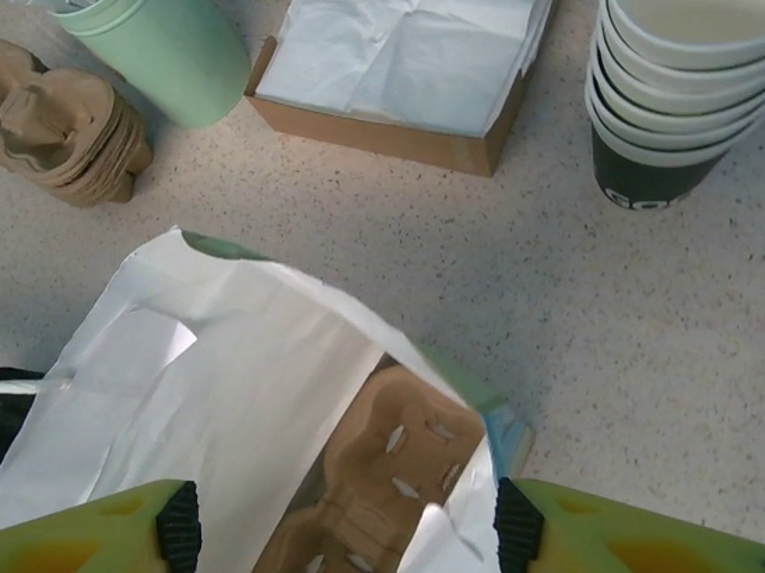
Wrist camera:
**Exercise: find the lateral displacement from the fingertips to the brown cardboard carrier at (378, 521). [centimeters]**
right 2.3

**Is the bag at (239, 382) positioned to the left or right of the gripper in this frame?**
left

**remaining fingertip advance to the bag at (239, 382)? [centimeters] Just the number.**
15.7

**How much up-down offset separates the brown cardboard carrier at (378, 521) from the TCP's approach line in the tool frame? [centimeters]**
down 20.6

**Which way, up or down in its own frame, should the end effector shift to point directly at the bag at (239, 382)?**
down

